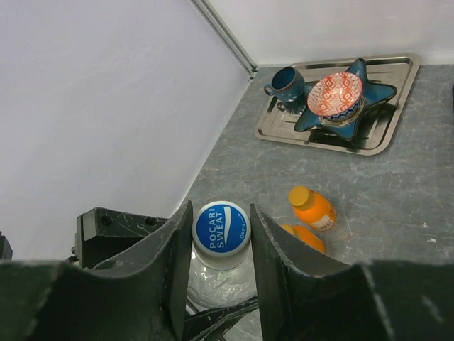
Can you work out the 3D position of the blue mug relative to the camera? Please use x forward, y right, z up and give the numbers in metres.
(0.761, 0.167, 0.234)
